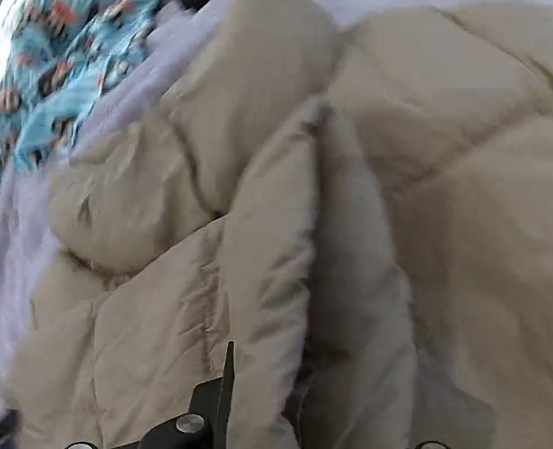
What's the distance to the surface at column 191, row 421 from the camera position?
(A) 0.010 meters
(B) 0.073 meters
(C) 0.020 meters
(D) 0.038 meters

(B)

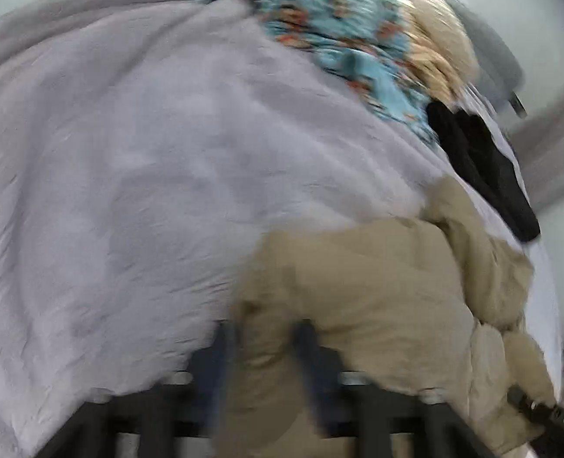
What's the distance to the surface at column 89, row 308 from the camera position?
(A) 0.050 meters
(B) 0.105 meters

(B)

